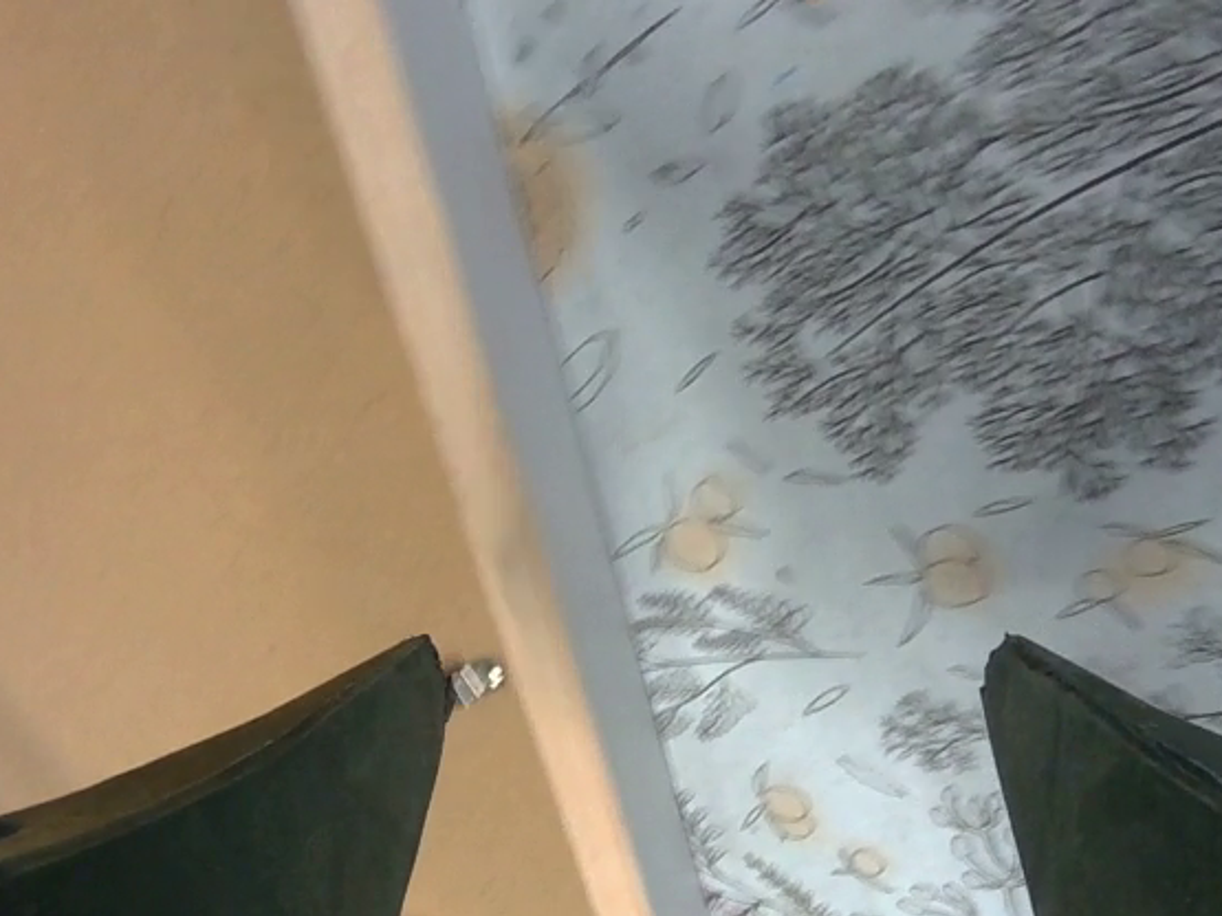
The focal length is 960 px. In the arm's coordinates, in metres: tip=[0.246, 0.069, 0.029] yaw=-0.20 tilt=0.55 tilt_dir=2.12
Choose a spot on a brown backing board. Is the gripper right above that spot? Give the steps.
Brown backing board: at (115, 522)
Going straight down, the gripper lands at: (774, 574)
Offset right in the picture ≈ -0.167 m
Offset up in the picture ≈ -0.016 m (measured in the arm's xy plane; from this camera angle, the point appears above the landing spot)
Picture right, in the arm's axes = (cos(yaw), sin(yaw)) = (cos(-0.20), sin(-0.20)) = (0.980, -0.199)
Picture up, in the arm's axes = (-sin(yaw), cos(yaw)) = (0.199, 0.980)
Move = offset right × picture right + offset up × picture up = -0.167 × (0.980, -0.199) + (-0.016) × (0.199, 0.980) = (-0.167, 0.018) m
New position = tip + move = (0.246, 0.069) + (-0.167, 0.018) = (0.079, 0.087) m
Distance to move = √((-0.167)² + 0.018²) = 0.168 m
Lined up (within 0.02 m)? 0.168 ≥ 0.02, so no
